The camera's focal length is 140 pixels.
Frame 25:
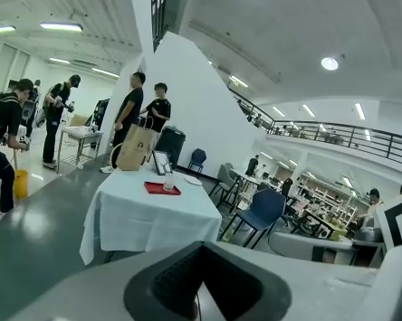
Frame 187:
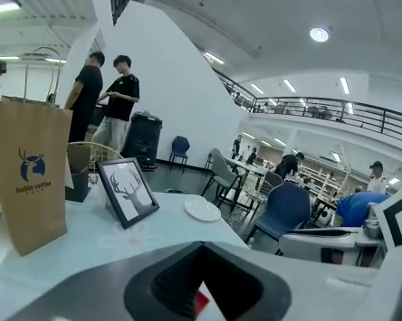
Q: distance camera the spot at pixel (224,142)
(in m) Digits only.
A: 3.91
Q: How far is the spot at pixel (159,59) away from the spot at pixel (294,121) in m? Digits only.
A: 4.04
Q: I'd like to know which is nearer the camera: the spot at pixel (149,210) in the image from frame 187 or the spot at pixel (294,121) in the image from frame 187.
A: spot at pixel (149,210) in the image from frame 187
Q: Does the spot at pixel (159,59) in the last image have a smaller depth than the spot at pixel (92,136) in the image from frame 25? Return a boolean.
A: false
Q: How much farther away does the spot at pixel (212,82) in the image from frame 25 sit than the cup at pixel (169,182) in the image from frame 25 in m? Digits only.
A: 2.93
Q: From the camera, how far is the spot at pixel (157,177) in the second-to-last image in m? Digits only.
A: 0.87
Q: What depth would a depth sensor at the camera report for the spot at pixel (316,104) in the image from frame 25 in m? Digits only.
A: 3.52
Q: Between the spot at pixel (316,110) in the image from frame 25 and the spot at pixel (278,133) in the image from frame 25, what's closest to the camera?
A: spot at pixel (316,110) in the image from frame 25
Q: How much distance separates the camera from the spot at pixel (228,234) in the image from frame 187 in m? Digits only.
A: 0.41
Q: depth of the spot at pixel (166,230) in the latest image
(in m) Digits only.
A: 0.35
